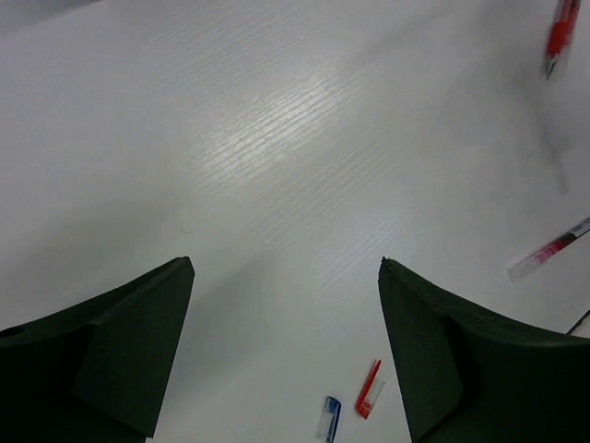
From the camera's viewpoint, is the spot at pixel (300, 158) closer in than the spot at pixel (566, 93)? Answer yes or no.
yes
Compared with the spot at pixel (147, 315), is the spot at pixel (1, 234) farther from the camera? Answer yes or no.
yes
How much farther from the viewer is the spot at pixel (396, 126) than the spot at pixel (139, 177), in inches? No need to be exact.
2
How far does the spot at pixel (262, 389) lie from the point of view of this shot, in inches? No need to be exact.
11
